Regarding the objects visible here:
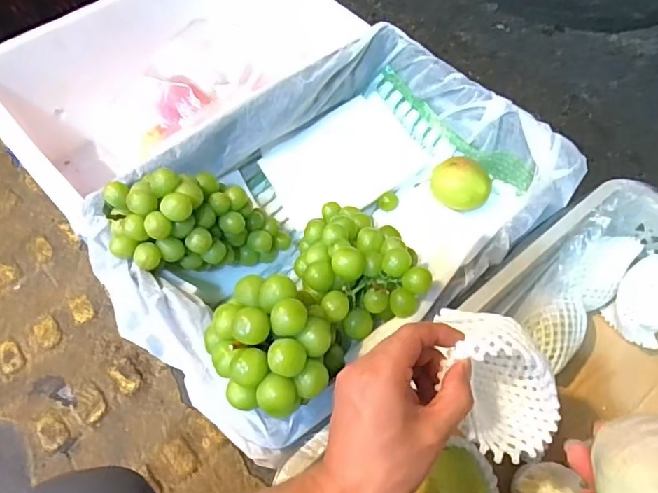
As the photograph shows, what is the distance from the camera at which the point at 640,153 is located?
1149 millimetres

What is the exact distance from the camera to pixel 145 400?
2.335ft

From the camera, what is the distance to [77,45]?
85.2 centimetres

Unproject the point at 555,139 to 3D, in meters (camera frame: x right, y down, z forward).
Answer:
(0.278, -0.132, 0.592)

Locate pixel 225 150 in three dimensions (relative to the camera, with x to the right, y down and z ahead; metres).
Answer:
(-0.132, -0.123, 0.616)

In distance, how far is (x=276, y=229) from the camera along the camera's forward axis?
0.610 m

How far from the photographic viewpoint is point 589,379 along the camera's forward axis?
58.8 centimetres

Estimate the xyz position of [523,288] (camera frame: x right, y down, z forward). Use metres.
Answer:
(0.223, 0.049, 0.552)

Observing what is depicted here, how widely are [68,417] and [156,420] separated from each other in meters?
0.128

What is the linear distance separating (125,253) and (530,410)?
1.301 feet

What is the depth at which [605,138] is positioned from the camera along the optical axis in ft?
3.747

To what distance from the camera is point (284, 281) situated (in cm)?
40.4

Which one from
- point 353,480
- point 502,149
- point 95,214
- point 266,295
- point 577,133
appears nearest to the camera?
point 353,480

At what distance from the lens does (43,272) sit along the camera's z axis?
2.678ft

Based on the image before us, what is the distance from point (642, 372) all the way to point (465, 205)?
0.291 m

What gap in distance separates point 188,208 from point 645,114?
1.255 metres

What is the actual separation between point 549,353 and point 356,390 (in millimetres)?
333

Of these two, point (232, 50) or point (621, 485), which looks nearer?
point (621, 485)

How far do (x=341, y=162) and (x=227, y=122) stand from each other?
0.570 feet

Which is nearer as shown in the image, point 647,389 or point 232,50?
point 647,389

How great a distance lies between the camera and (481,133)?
2.158 feet

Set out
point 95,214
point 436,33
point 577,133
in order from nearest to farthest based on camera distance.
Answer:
point 95,214, point 577,133, point 436,33

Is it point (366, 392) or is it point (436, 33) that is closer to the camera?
point (366, 392)
